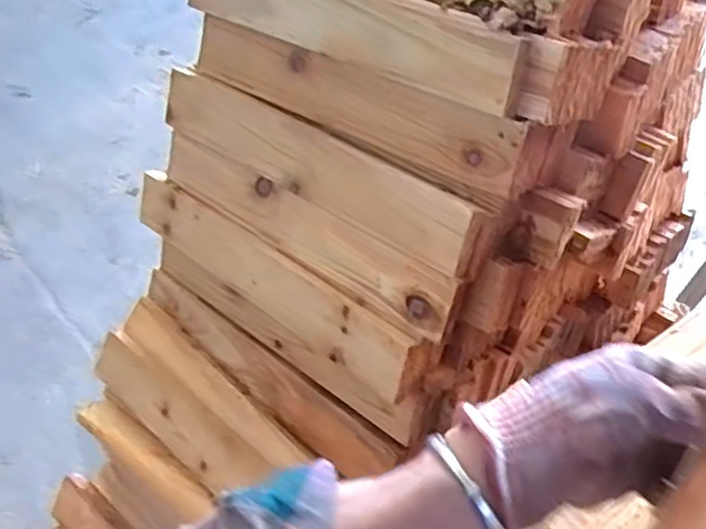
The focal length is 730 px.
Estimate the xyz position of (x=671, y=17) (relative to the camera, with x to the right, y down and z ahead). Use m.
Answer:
(0.344, -0.268, 0.767)

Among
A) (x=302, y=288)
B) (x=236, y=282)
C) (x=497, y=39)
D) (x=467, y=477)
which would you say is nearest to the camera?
(x=467, y=477)

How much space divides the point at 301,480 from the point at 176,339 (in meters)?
0.732

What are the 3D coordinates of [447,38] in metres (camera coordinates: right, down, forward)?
(0.090, -0.213, 0.700)

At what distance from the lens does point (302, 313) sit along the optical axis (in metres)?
0.847

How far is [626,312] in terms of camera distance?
1.007 meters

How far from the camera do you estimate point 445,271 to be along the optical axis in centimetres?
70.6

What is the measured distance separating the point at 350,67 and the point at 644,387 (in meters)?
0.570

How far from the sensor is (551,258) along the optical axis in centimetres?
71.0

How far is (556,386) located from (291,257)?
53.8 centimetres

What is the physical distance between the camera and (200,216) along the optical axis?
95.2 cm

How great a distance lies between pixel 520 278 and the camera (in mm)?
719

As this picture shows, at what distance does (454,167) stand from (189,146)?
37.7 cm

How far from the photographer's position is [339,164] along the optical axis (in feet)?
2.682

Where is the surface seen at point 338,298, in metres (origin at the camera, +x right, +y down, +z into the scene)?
(-0.015, 0.038, 0.811)

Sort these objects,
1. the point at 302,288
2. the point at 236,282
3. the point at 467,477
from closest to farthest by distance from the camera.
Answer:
the point at 467,477, the point at 302,288, the point at 236,282

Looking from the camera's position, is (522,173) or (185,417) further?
(185,417)

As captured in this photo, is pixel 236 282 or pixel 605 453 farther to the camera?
pixel 236 282

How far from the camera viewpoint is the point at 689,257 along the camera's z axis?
204.7cm

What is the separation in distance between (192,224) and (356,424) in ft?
1.112

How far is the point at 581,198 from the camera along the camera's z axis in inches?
28.05

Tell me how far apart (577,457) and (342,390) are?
507 mm

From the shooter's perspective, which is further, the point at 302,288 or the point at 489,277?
the point at 302,288
